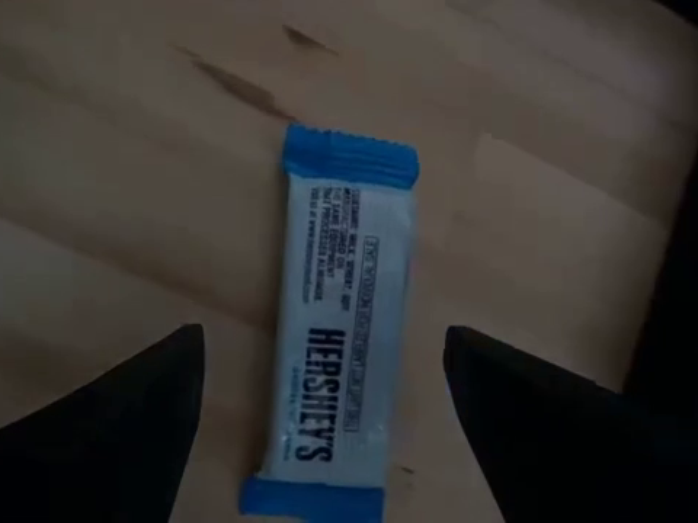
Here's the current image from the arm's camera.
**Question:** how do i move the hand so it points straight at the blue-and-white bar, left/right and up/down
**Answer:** Right 0.2 cm / up 0.8 cm.

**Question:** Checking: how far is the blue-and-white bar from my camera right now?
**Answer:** About 11.1 cm.

